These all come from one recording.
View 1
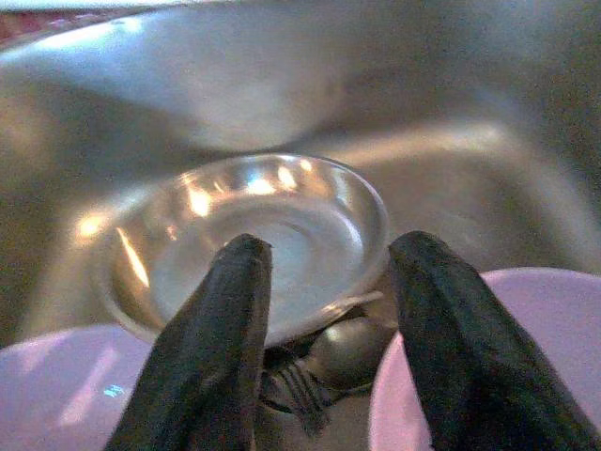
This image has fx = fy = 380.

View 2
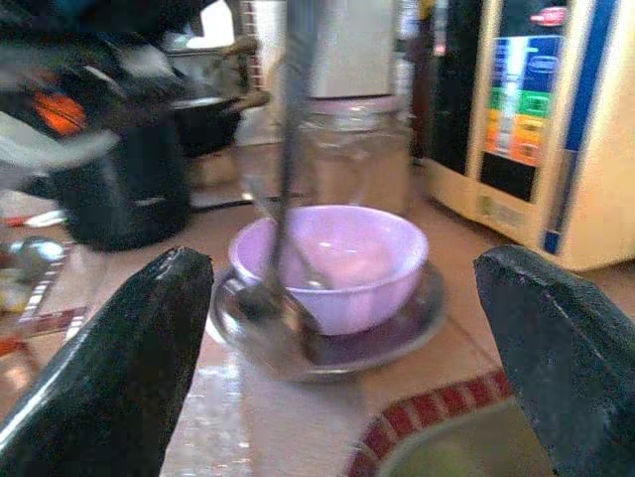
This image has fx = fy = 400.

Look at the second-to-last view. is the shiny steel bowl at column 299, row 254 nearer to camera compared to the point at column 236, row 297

No

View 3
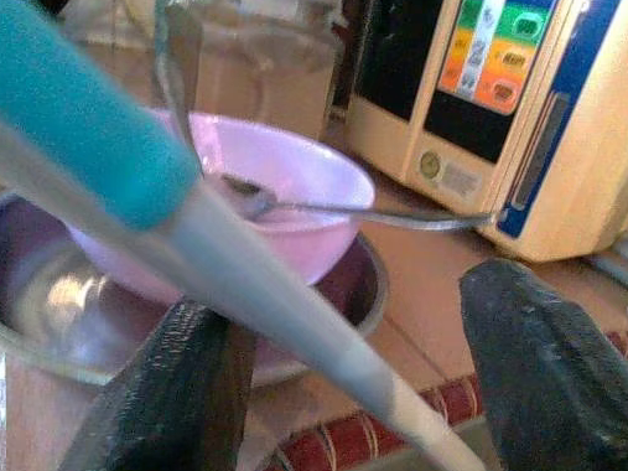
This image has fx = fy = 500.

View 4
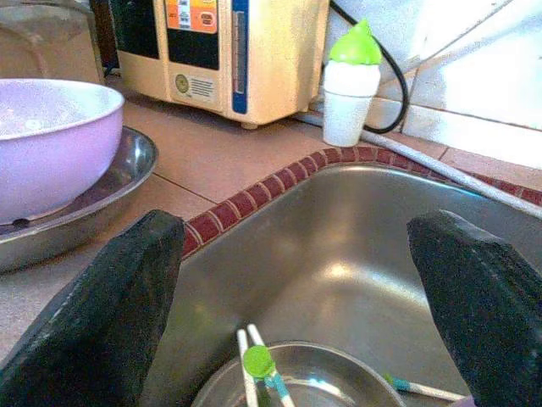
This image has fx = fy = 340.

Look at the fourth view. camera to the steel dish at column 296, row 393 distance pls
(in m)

0.263

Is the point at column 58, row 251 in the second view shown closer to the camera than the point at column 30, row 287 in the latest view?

No

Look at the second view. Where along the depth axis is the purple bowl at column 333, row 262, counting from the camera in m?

0.351

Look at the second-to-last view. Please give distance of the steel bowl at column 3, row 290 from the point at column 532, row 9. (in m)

0.304

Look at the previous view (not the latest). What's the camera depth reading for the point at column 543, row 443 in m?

0.065

